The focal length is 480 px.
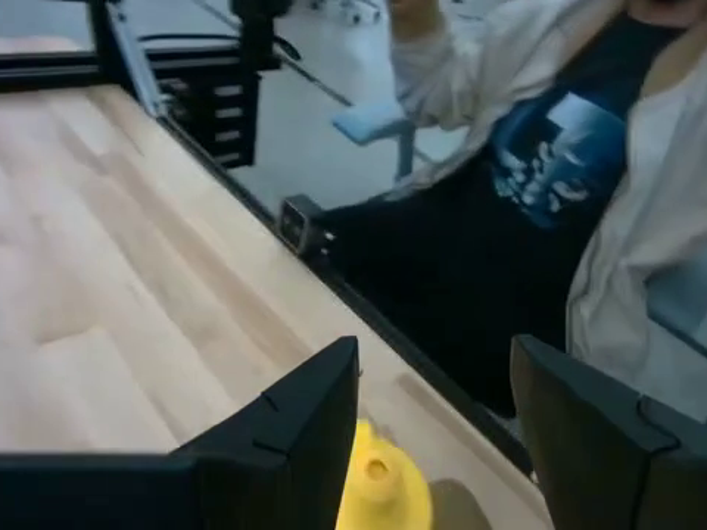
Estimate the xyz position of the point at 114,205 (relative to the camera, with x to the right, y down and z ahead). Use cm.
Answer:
(-24.5, -6.1, 51.4)

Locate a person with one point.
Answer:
(585, 162)

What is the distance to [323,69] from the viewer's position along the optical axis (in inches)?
124.99

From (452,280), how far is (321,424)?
726mm

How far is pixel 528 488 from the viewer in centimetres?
34.8

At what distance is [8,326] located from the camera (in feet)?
1.258

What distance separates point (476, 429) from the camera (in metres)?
0.381

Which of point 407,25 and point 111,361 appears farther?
point 407,25

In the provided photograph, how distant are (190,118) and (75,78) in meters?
0.172

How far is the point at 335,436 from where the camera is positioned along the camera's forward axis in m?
0.079

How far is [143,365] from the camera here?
0.376 m

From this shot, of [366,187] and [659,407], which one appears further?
[366,187]

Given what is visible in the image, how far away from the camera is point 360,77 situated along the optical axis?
126.13 inches

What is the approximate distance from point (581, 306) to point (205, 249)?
54.0 centimetres

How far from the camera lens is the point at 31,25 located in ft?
2.535

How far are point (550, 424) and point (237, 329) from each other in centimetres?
36.2

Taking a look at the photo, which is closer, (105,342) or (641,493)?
(641,493)

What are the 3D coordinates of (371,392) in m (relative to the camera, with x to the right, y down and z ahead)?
(0.016, 0.105, 0.391)
